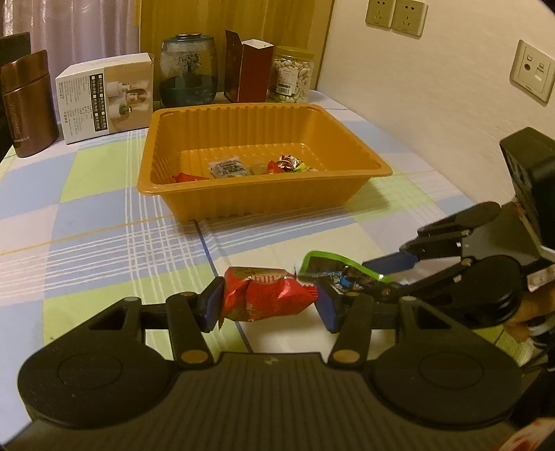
Q: For this image, determine the depth of point [119, 143]. Measure in cm. Don't use digits.
A: Thirty-seven centimetres
Q: Estimate how far from the lens the red carton at [248, 71] is. Measure in cm. Don't use digits.
A: Forty-seven centimetres
Q: How far back from the lens is the wall at [434, 104], in cm? Don't use digits.
A: Forty-one centimetres
Q: I need to know: is point [91, 288] nearer the camera than the nut jar at [291, 74] is? Reply YES or NO.
A: YES
Q: Say whether the red snack packet at [267, 295] sits closer to the lens than the orange tray at [347, 194] does. Reply YES or NO.
A: YES
Q: depth check: point [125, 129] vs the white box at [104, 93], which is farther
A: Point [125, 129]
Q: Do you think point [303, 138] or point [443, 299] is closer to the camera?
A: Point [443, 299]
Q: Estimate the camera's range to point [458, 267]. Measure in cm. Don't use digits.
A: Fourteen centimetres
